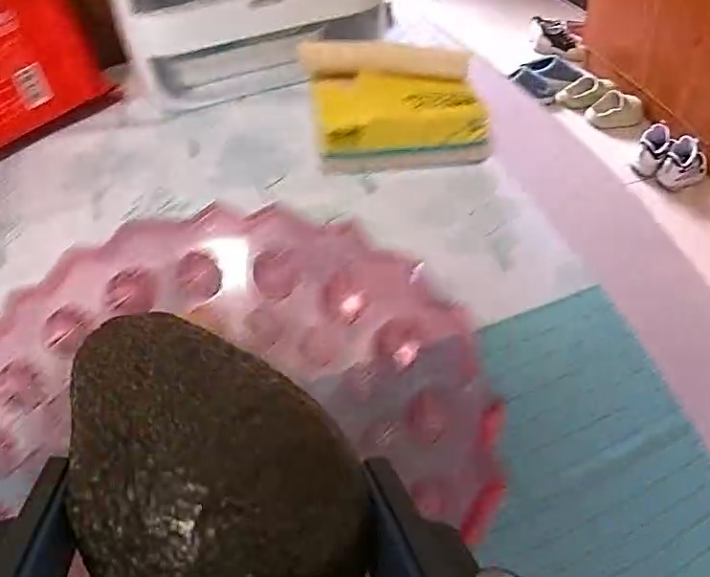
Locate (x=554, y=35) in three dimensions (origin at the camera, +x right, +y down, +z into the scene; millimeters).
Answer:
(841, -989, 2098)

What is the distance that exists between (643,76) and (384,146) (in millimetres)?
1808

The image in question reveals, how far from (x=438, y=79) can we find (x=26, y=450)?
39.5cm

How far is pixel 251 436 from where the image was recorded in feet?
0.297

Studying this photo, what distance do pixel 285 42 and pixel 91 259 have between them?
31.5 centimetres

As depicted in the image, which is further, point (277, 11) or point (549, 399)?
point (277, 11)

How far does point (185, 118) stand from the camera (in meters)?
0.526

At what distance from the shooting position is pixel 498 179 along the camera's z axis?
0.452m

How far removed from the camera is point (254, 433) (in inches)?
3.58

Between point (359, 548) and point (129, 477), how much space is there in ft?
0.134

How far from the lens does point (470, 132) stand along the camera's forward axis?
0.441m

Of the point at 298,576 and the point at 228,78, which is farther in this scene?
the point at 228,78

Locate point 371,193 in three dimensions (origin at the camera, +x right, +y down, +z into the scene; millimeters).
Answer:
(14, -71, 441)

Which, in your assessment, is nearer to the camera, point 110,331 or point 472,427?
point 110,331

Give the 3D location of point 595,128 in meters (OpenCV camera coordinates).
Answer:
(0.837, -0.532, 1.821)

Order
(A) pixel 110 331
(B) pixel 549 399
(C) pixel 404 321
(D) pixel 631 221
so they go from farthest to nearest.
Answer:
(D) pixel 631 221 → (B) pixel 549 399 → (C) pixel 404 321 → (A) pixel 110 331

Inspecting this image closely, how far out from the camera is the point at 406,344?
11.49 inches

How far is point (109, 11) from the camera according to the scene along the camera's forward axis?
0.566 metres

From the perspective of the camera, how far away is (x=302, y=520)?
0.085 metres

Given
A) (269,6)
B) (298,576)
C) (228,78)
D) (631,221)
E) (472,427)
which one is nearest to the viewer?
(298,576)

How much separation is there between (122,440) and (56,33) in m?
0.539

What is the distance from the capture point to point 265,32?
48.3 centimetres

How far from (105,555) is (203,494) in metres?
0.020
